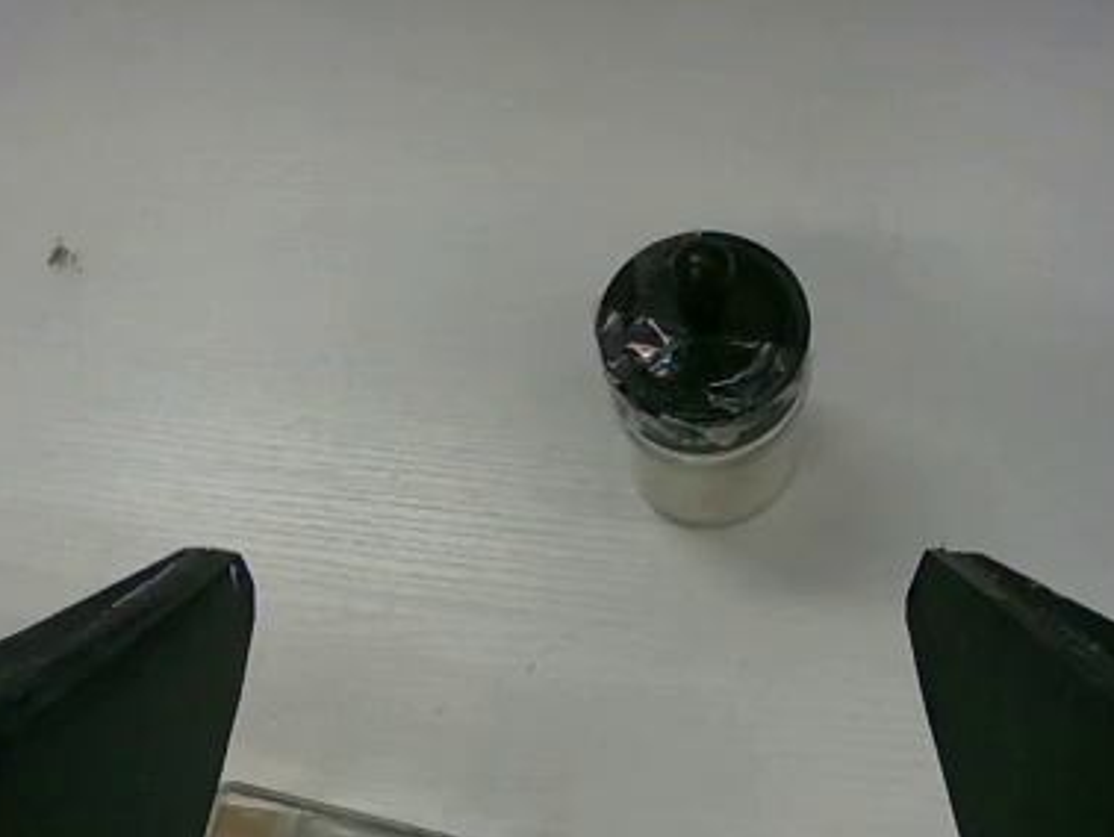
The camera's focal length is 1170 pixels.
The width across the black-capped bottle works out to 56 mm.
